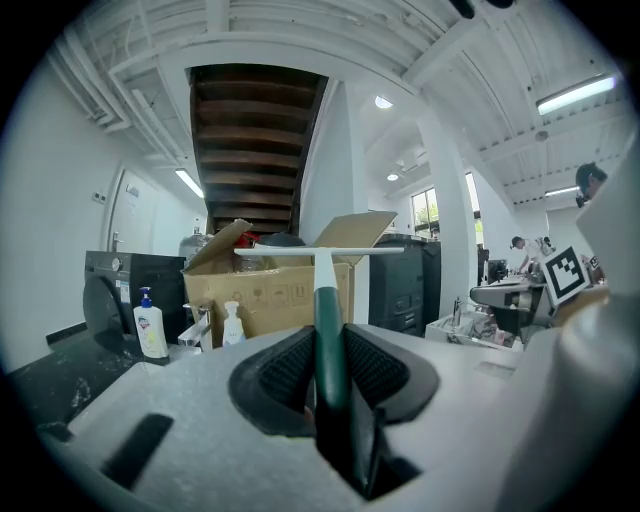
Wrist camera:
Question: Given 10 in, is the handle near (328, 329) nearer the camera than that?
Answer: Yes.

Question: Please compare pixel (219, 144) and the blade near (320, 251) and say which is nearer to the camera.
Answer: Pretty sure it's the blade near (320, 251).

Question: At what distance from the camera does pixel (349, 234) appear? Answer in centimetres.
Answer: Depth: 65.8 cm.

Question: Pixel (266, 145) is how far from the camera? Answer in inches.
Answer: Roughly 54.0 in from the viewpoint.

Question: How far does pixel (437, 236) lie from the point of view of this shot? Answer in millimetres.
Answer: Pixel (437, 236) sits about 4831 mm away.

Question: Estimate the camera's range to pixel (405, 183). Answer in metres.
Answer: About 5.300 m.

